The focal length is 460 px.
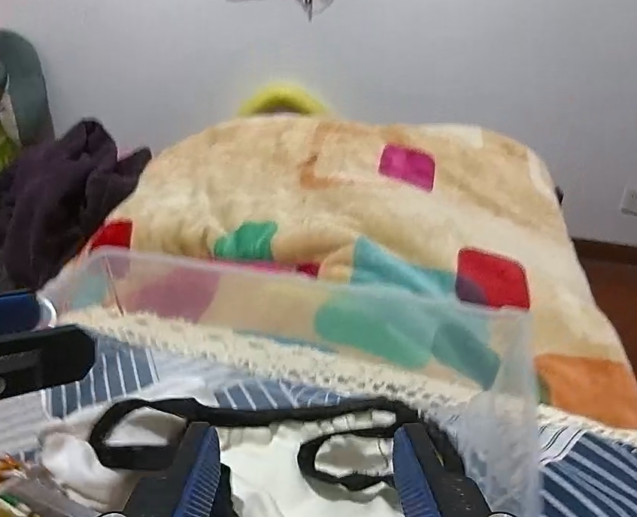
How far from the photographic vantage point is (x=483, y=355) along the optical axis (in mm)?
228

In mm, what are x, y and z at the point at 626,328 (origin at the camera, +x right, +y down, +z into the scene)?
(973, 182, 1221)

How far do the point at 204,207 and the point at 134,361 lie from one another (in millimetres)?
395

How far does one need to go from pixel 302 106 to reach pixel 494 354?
1314 mm

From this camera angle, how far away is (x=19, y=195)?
2.337 feet

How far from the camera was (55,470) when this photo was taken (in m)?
0.153

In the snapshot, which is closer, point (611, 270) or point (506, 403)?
point (506, 403)

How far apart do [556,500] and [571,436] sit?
0.048 m

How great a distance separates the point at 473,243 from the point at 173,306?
38.6 centimetres

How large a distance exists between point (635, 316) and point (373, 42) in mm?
1199

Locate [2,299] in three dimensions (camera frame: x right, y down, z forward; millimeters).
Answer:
(-123, 12, 152)

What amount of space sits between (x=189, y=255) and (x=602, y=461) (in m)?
0.538

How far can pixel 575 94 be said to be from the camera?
1283 millimetres

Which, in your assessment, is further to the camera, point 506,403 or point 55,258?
point 55,258

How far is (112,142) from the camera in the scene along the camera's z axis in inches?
32.07

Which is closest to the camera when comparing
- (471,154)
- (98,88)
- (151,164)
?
(471,154)

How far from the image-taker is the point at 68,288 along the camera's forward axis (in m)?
0.244

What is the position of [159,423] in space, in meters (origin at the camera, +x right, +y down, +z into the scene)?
(-0.063, 0.064, 0.169)

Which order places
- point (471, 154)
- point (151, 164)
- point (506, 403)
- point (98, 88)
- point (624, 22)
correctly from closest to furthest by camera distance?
point (506, 403) < point (471, 154) < point (151, 164) < point (624, 22) < point (98, 88)

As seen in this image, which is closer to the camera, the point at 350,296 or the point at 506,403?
the point at 506,403

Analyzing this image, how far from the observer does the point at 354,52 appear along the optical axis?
4.394 feet

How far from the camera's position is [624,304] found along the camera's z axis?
1.325 meters

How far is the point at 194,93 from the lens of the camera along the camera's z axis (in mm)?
1461
